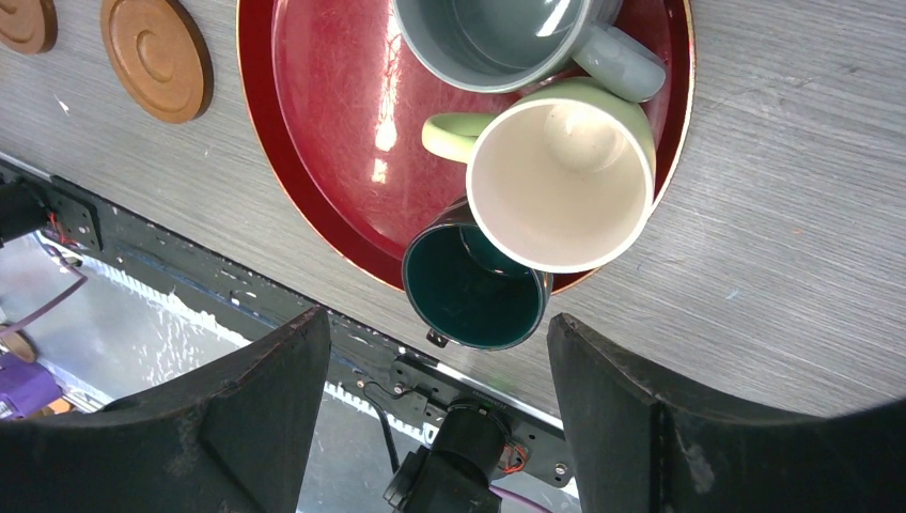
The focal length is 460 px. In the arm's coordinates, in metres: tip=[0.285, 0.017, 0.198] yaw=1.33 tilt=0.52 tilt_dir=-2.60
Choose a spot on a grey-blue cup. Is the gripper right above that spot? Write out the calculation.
Grey-blue cup: at (491, 45)
Going straight down, the gripper lands at: (524, 195)
Offset right in the image ≈ -0.039 m
Offset up in the image ≈ 0.068 m
Image right, in the arm's axes = (cos(yaw), sin(yaw)) = (cos(1.33), sin(1.33)) = (0.238, 0.971)
Image up, in the arm's axes = (-sin(yaw), cos(yaw)) = (-0.971, 0.238)
Move = offset right × image right + offset up × image up = -0.039 × (0.238, 0.971) + 0.068 × (-0.971, 0.238) = (-0.075, -0.022) m
Goal = tip + move = (0.285, 0.017) + (-0.075, -0.022) = (0.210, -0.005) m
Length of the move = √((-0.075)² + (-0.022)²) = 0.078 m
Lined up (within 0.02 m)? 0.078 ≥ 0.02, so no
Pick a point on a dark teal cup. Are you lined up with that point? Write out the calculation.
Dark teal cup: at (480, 296)
Going straight down, the gripper lands at: (524, 195)
Offset right in the image ≈ -0.033 m
Offset up in the image ≈ -0.093 m
Image right, in the arm's axes = (cos(yaw), sin(yaw)) = (cos(1.33), sin(1.33)) = (0.238, 0.971)
Image up, in the arm's axes = (-sin(yaw), cos(yaw)) = (-0.971, 0.238)
Move = offset right × image right + offset up × image up = -0.033 × (0.238, 0.971) + (-0.093) × (-0.971, 0.238) = (0.082, -0.054) m
Goal = tip + move = (0.285, 0.017) + (0.082, -0.054) = (0.367, -0.037) m
Length of the move = √(0.082² + (-0.054)²) = 0.098 m
Lined up (within 0.02 m)? 0.098 ≥ 0.02, so no
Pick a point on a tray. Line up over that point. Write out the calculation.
Tray: at (344, 95)
Going straight down, the gripper lands at: (524, 195)
Offset right in the image ≈ -0.155 m
Offset up in the image ≈ 0.030 m
Image right, in the arm's axes = (cos(yaw), sin(yaw)) = (cos(1.33), sin(1.33)) = (0.238, 0.971)
Image up, in the arm's axes = (-sin(yaw), cos(yaw)) = (-0.971, 0.238)
Move = offset right × image right + offset up × image up = -0.155 × (0.238, 0.971) + 0.030 × (-0.971, 0.238) = (-0.066, -0.143) m
Goal = tip + move = (0.285, 0.017) + (-0.066, -0.143) = (0.219, -0.126) m
Length of the move = √((-0.066)² + (-0.143)²) = 0.157 m
Lined up to begin with (within 0.02 m)? 0.157 ≥ 0.02, so no
